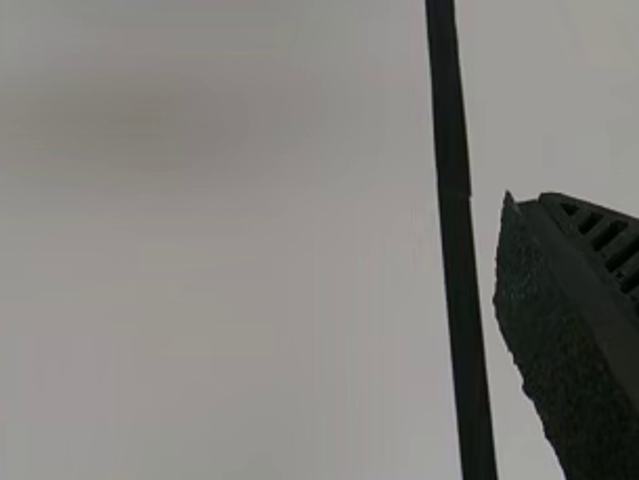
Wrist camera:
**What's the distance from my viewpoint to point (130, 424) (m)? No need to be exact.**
About 0.42 m.

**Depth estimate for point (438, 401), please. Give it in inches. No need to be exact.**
About 17 in.

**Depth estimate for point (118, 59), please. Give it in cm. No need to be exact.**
About 49 cm.

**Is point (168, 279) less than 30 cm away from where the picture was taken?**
Nope.

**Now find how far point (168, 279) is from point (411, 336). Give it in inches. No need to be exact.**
About 5 in.

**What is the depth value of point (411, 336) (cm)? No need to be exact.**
About 45 cm.

